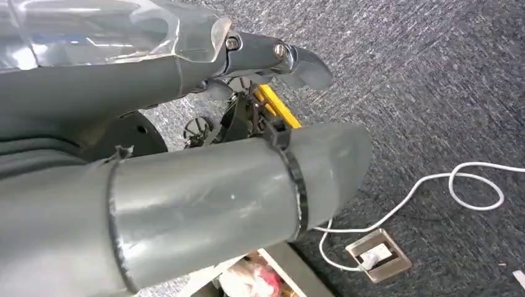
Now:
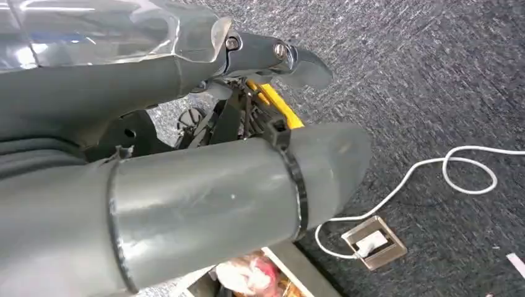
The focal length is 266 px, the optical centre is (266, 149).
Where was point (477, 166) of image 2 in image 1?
[483, 182]
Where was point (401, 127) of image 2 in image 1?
[407, 141]
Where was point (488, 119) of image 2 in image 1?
[496, 136]
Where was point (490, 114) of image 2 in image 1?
[498, 130]
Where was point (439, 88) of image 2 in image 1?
[446, 104]
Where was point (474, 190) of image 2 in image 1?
[480, 206]
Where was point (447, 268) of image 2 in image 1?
[452, 283]
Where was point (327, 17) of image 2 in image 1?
[335, 31]
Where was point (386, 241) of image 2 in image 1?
[390, 254]
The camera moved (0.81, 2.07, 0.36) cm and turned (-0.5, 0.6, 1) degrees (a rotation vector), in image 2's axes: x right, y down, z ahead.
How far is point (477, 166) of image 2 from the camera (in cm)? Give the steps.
Match in image 1: (483, 182)
Lens distortion: small
Corrected for the turn = (483, 182) rotated by (0.5, -0.6, -1) degrees = (479, 176)
Parallax in y = 176 - 166 = 10 px
Pixels from centre = 176 - 149 = 27 px
Depth = (focal length * move down - pixels from centre * move ahead) / parallax = (266 * 2.07 - 27 * 0.36) / 10 = (550.62 - 9.72) / 10 = 540.9 / 10 = 54.1 cm
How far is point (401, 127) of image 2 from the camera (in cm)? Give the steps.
Match in image 1: (407, 141)
Lens distortion: small
Corrected for the turn = (407, 141) rotated by (0.5, -0.6, -1) degrees = (403, 136)
Parallax in y = 136 - 127 = 9 px, too small to triangulate
Depth: about 56.9 cm
